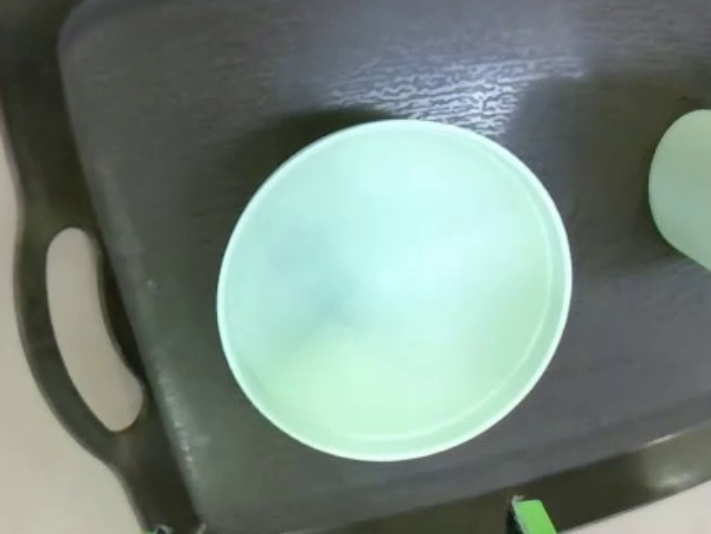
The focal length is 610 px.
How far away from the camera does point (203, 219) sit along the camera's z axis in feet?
0.748

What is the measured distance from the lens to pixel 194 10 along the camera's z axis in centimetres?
20.2

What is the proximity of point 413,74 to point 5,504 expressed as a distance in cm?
26.6

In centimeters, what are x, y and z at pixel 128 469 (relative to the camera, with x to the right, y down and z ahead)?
(-10.0, 9.0, 24.9)

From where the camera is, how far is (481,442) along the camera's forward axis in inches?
11.42

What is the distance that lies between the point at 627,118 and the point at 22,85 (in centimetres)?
25.5

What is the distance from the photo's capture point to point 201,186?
0.224 metres

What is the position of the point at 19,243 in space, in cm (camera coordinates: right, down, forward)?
(-12.9, -1.1, 21.2)

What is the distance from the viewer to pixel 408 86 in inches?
9.14

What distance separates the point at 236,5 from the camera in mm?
206

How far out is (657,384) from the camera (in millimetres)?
310

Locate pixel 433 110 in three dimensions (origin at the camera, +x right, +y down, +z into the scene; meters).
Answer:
(0.032, -0.062, 0.238)

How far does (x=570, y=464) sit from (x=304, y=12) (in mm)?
262

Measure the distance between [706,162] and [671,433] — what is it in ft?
0.595

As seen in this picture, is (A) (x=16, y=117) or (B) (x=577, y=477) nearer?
(A) (x=16, y=117)

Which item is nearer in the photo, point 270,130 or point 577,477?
point 270,130

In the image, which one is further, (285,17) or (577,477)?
(577,477)

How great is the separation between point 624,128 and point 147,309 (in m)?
0.225

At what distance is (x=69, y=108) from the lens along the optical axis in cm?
20.2

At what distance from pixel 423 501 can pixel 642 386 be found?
5.32 inches

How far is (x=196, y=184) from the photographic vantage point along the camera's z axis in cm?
22.3
